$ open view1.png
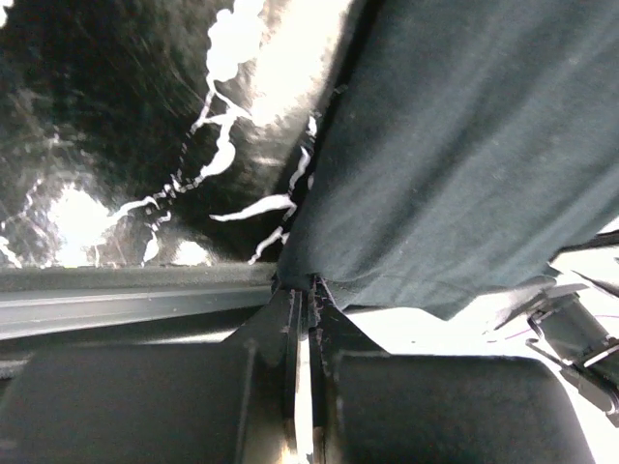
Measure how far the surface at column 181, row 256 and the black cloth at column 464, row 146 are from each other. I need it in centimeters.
9.1 cm.
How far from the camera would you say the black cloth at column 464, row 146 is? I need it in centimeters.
11.6 cm.
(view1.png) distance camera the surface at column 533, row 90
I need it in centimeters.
11.0 cm.
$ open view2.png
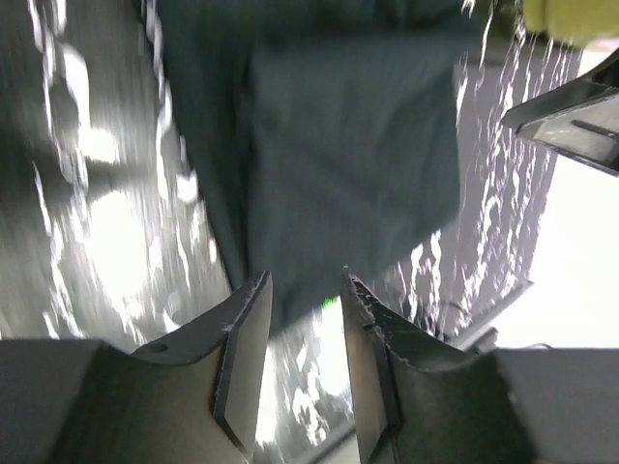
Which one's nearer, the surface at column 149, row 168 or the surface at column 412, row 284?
The surface at column 149, row 168.
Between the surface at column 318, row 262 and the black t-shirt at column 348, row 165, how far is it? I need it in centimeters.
7.8 cm.
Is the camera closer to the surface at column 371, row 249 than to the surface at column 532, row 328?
Yes.
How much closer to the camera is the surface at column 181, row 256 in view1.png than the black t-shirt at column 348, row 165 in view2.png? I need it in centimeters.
18.4 cm.
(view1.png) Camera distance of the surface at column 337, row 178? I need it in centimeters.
10.3 cm.
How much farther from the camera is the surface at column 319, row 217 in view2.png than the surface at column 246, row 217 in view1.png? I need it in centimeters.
17.3 cm.
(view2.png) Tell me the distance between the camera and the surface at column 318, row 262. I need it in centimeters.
28.9 cm.
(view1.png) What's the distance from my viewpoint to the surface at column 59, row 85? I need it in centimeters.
6.1 cm.
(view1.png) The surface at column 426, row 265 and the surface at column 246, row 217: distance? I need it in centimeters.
10.3 cm.
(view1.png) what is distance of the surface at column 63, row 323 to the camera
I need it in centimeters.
10.8 cm.
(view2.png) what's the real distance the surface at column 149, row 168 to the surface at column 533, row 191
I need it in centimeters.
65.2 cm.
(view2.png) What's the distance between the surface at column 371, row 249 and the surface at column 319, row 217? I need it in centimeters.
6.7 cm.
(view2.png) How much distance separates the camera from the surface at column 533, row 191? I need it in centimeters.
65.3 cm.
